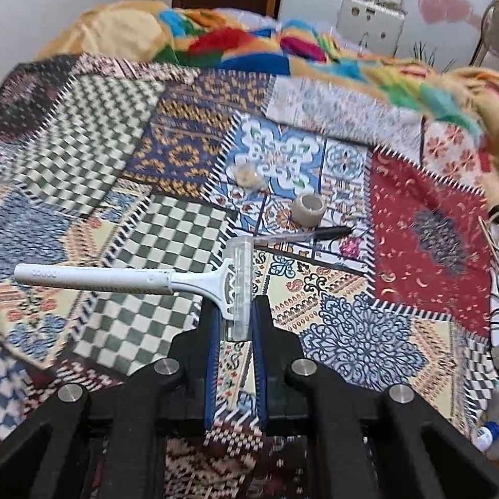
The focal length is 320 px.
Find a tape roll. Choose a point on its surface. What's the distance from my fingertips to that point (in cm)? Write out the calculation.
Where the fingertips would meet: pixel (236, 309), depth ≈ 13.1 cm
Tape roll: pixel (310, 208), depth ≈ 36.4 cm
Forward = object depth - fingertip depth = 36.4 - 13.1 = 23.3 cm
Right of the fingertips ≈ 8.7 cm
Down from the fingertips ≈ -5.7 cm
Distance = √(forward² + right² + down²) = √(23.3² + 8.7² + (-5.7)²) = 25.5 cm
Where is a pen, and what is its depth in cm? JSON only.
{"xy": [314, 235], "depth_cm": 34.5}
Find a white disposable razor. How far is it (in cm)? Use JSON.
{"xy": [113, 279], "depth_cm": 11.9}
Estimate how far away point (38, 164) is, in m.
0.372
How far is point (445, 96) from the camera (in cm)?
48.3
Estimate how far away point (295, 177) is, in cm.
40.2
